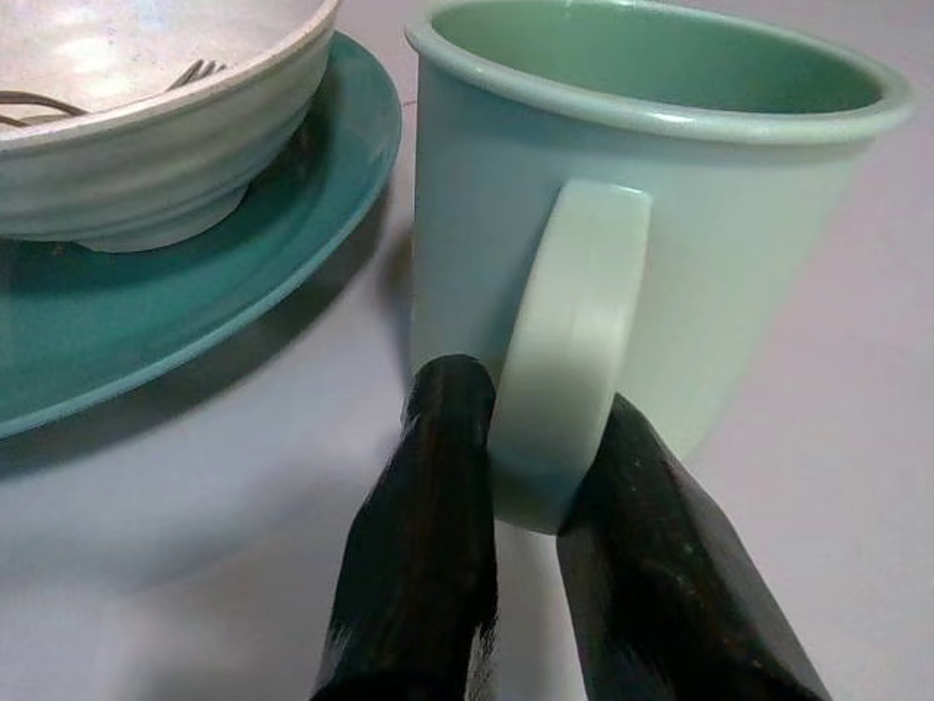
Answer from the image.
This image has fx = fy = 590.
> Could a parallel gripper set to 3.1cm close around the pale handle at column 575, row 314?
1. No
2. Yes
2
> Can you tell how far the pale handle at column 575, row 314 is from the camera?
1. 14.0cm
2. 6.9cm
2
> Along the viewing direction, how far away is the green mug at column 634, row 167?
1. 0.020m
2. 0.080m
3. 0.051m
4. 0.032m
2
